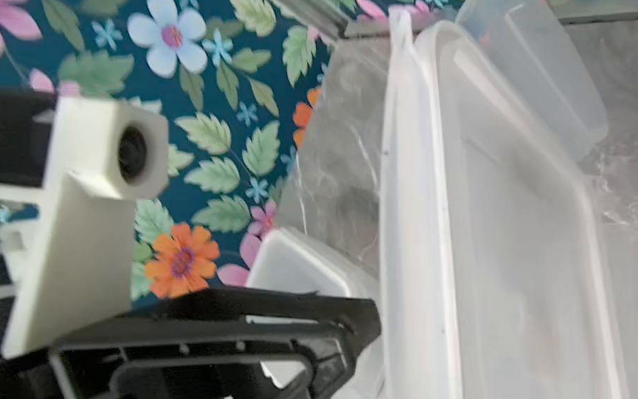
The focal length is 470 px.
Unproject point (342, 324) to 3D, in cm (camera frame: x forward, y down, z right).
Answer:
(15.1, 3.8, 0.9)

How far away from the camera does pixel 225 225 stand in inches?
28.95

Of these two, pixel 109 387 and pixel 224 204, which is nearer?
pixel 109 387

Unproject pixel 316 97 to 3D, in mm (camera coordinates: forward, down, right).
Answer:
(769, -144, 4)

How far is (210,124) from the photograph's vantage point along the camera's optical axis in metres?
0.703

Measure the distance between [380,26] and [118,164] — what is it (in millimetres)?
517

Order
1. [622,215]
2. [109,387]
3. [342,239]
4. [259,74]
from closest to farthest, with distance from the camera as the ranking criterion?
[109,387]
[622,215]
[342,239]
[259,74]

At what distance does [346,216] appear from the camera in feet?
1.828

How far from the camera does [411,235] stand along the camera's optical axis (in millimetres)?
94

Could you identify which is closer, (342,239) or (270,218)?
(342,239)

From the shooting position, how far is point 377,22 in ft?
2.101

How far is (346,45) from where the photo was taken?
68.4 cm

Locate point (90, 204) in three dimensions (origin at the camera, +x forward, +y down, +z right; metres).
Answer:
(0.179, 0.003, -0.075)

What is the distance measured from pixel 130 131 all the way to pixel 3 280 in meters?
0.064

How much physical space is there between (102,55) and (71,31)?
3.4 centimetres

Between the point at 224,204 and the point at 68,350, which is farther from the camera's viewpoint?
the point at 224,204

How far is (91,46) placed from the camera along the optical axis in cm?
62.9

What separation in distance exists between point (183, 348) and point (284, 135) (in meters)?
0.616

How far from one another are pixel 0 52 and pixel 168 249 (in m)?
0.266

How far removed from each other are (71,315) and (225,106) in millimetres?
557

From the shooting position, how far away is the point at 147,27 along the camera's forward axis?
2.140 feet

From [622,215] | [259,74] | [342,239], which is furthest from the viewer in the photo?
[259,74]

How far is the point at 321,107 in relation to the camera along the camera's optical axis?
0.681 metres
